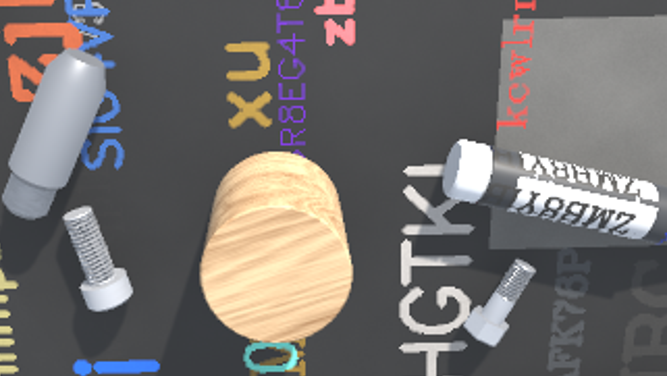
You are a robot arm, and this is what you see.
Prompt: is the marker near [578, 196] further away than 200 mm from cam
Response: Yes

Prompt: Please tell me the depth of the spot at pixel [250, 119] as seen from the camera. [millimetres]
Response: About 275 mm

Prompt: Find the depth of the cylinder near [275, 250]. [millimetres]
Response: About 235 mm

